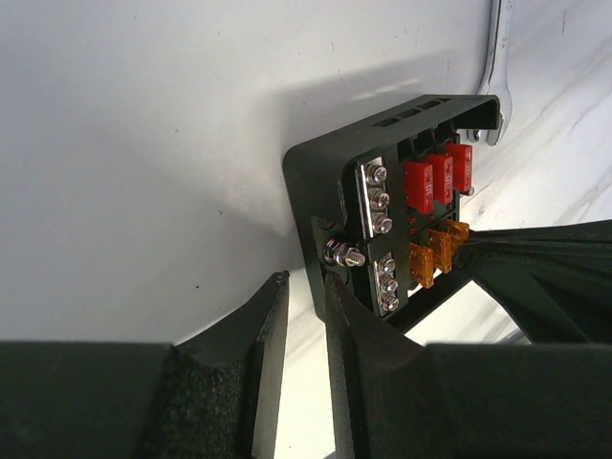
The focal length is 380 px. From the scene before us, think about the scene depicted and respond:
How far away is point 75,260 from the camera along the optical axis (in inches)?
4.24

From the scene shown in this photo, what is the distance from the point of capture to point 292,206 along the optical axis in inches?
5.69

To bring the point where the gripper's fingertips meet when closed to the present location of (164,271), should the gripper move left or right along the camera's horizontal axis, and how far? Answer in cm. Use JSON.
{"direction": "left", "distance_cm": 4.1}

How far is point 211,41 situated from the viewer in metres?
0.111

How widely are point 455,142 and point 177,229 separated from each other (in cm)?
11.5

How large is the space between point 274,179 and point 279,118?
2.2 centimetres

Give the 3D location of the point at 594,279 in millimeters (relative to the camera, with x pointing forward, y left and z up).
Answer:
(115, -89, -15)

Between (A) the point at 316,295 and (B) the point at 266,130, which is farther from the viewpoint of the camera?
(A) the point at 316,295

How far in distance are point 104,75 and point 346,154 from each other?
0.071m

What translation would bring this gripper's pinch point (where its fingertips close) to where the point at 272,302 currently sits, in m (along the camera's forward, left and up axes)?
(-0.028, 0.005, -0.005)

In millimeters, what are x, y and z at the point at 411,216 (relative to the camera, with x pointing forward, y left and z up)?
(151, -43, 6)

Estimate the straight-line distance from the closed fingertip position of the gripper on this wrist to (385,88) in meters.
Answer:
0.088

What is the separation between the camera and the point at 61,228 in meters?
0.103

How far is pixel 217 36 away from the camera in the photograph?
0.366ft

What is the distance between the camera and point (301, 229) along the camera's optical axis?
14.8cm

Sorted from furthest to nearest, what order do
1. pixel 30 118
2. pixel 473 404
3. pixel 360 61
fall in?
1. pixel 360 61
2. pixel 30 118
3. pixel 473 404

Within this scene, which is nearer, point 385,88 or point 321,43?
point 321,43

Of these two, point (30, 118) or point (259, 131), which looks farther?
point (259, 131)

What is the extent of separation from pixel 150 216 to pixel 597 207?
41.4cm

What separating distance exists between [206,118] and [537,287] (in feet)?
0.424

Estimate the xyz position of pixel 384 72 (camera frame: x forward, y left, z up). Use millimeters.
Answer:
(154, -32, 66)

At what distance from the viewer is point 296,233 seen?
0.500 feet

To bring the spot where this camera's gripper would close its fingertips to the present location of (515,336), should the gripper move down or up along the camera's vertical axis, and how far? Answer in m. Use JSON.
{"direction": "down", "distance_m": 0.077}

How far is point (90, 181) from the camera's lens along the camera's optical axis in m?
0.104

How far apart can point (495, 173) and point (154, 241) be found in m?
0.203

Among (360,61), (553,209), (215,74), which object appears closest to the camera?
(215,74)

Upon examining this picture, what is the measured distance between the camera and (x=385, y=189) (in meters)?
0.137
